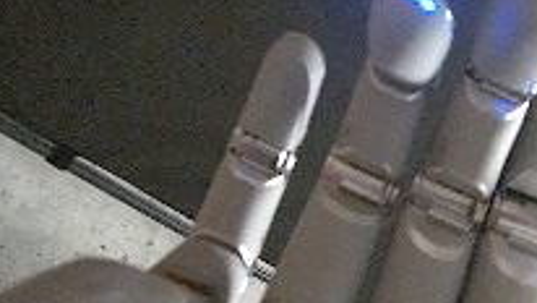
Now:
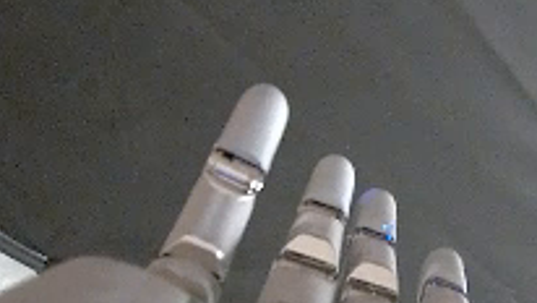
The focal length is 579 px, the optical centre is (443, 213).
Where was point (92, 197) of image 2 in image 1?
[94, 84]
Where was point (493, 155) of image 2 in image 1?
hidden
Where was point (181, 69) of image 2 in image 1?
out of view
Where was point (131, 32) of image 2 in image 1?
out of view
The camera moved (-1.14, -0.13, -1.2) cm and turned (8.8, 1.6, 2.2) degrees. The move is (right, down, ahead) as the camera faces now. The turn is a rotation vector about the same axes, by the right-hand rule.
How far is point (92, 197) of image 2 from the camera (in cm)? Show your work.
Same point in image 1: (94, 84)
Lens distortion: small, but non-square pixels can throw off triangulation
Depth ≈ 67.6 cm
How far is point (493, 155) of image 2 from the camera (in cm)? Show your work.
Same point in image 1: hidden, so can't triangulate
Depth ≈ 70.4 cm
